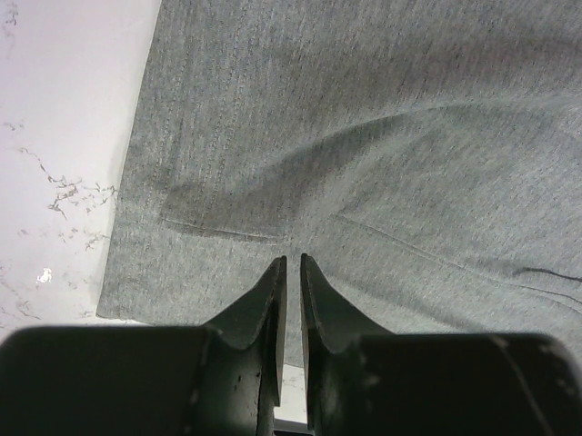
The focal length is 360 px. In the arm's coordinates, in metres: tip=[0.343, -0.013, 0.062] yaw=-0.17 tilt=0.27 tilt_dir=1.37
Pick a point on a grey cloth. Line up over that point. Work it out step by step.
Grey cloth: at (395, 140)
Where the gripper would land: (291, 217)
Error right in the picture ≈ 0.050 m
Error up in the picture ≈ 0.034 m
Picture right, in the arm's axes = (cos(yaw), sin(yaw)) = (cos(-0.17), sin(-0.17)) = (0.986, -0.169)
Picture up, in the arm's axes = (-sin(yaw), cos(yaw)) = (0.169, 0.986)
Move = error right * picture right + error up * picture up = 0.050 * (0.986, -0.169) + 0.034 * (0.169, 0.986) = (0.055, 0.025) m
Target = tip + move = (0.343, -0.013) + (0.055, 0.025) = (0.398, 0.012) m
Distance to move = sqrt(0.055^2 + 0.025^2) = 0.060 m
Lined up to begin with (within 0.02 m)? 0.060 >= 0.02, so no
